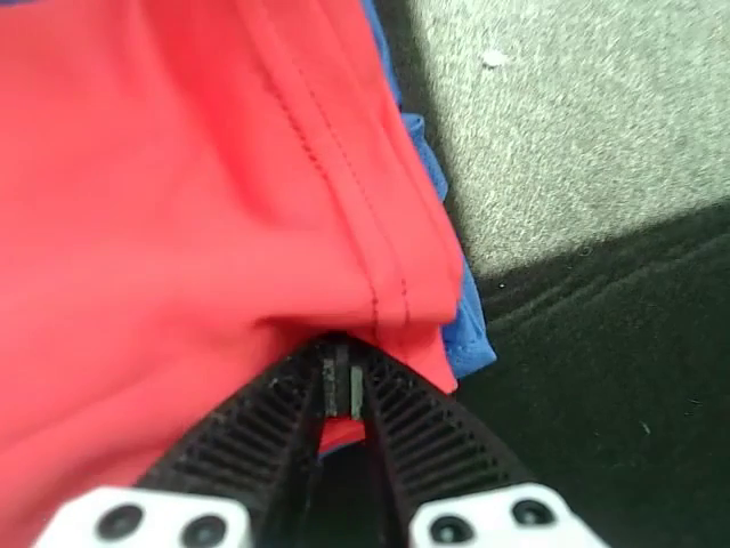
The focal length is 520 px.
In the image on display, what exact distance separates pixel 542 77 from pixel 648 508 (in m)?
0.18

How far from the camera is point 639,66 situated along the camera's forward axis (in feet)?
0.67

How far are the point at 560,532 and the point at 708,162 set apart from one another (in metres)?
0.19

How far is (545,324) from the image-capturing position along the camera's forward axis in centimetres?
20.7

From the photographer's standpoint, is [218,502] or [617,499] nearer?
[218,502]

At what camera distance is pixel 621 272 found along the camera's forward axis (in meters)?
0.21

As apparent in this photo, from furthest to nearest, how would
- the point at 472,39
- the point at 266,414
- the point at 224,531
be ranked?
the point at 472,39 > the point at 266,414 > the point at 224,531

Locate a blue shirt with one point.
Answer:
(470, 338)

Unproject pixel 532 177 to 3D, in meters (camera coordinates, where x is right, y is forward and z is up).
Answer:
(0.067, 0.202, 0.034)

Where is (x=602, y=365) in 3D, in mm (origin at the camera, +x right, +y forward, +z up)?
(98, 210, -40)

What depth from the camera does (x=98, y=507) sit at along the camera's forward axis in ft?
0.24

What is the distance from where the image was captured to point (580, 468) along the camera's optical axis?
0.21 m

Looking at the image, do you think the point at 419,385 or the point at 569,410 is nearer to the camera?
the point at 419,385

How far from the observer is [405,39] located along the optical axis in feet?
0.63

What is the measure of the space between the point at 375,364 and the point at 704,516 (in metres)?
0.19

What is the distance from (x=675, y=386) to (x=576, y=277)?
0.205 feet

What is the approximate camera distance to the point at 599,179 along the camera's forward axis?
0.21m

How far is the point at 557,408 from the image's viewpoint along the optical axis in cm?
20.9
